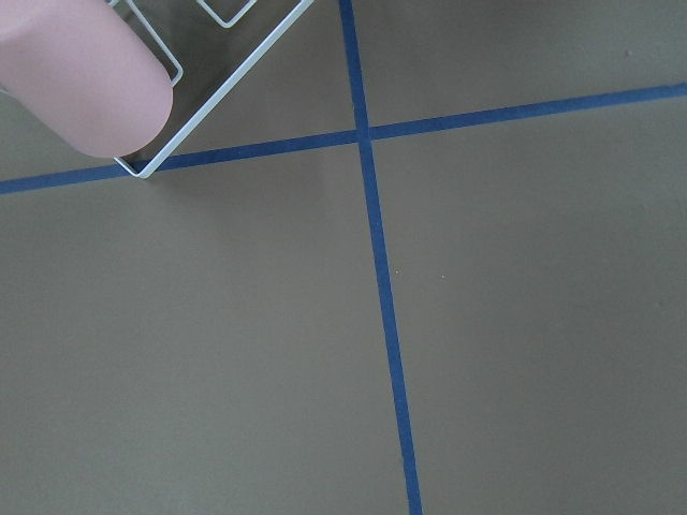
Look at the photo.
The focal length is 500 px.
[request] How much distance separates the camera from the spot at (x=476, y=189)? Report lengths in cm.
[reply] ~38.4 centimetres.
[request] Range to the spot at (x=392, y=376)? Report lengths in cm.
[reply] ~39.0 centimetres.
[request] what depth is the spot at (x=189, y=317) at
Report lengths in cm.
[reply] ~39.2 centimetres.
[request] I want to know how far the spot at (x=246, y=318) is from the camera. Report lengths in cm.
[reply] ~39.1 centimetres.
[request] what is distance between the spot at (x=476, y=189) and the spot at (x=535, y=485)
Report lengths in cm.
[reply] ~23.6 centimetres.
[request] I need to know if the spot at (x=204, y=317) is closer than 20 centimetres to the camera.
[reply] No.
